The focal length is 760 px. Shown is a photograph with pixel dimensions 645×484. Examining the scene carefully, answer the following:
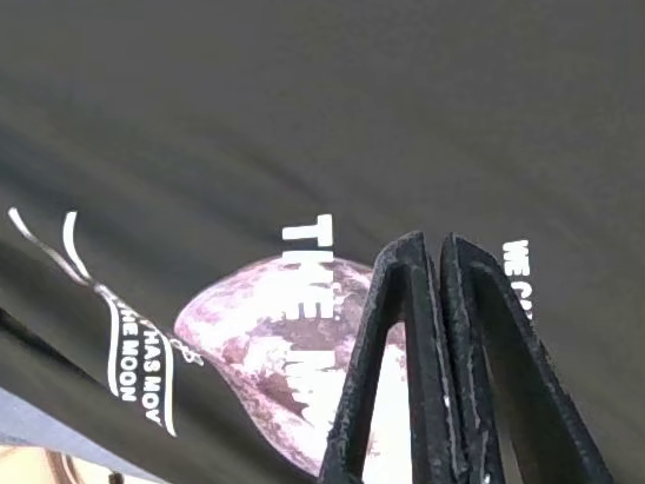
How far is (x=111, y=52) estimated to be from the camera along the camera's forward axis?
32.2 cm

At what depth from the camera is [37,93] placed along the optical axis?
1.127ft

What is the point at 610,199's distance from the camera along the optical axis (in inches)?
8.96

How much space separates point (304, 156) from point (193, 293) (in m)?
0.080

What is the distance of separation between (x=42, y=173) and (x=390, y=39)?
18.0cm

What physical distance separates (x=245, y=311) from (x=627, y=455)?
15.1 centimetres

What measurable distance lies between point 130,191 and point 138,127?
0.091ft

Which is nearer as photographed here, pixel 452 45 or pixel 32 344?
pixel 452 45

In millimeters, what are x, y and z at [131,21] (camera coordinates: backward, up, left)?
(-313, 88, 76)

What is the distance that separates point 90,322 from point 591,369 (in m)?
0.239

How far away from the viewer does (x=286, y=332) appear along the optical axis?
0.963ft

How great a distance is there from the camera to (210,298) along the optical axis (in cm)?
31.5

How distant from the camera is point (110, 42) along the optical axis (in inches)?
12.63

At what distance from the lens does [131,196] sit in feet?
1.093

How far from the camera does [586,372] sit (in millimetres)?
248

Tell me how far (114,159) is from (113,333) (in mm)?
87

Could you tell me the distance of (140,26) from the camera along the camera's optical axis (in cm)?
31.2

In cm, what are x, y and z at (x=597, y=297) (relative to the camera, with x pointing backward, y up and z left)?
(-23.8, -1.8, -8.8)

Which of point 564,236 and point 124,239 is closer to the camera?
point 564,236

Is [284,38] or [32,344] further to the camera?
[32,344]

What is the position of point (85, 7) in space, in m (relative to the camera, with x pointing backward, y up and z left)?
(-0.321, 0.096, 0.096)
